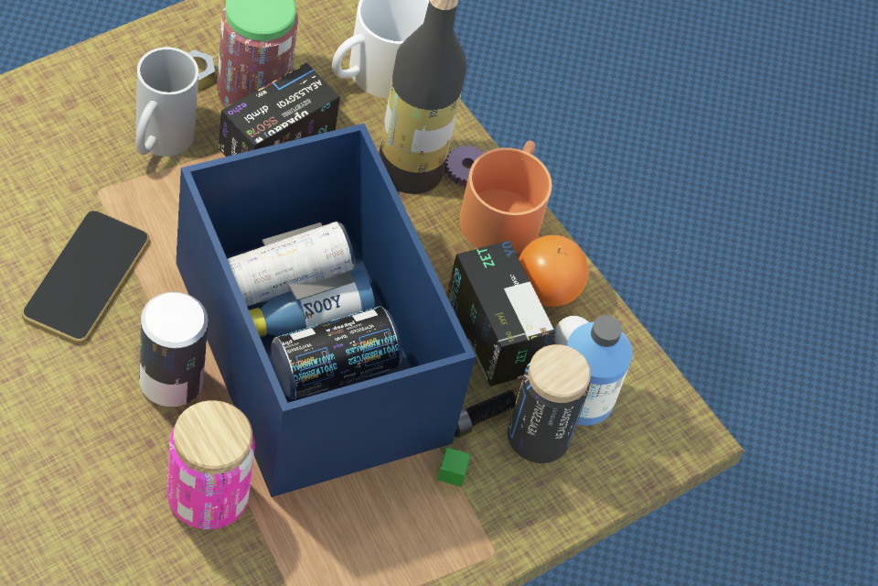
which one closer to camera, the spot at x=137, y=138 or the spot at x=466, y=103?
The spot at x=137, y=138
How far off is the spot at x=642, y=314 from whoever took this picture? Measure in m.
About 3.41 m
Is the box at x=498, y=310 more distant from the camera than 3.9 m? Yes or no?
No
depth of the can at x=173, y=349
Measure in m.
About 2.14 m
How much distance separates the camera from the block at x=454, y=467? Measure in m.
About 2.21 m
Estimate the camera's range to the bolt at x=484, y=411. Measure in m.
About 2.25 m
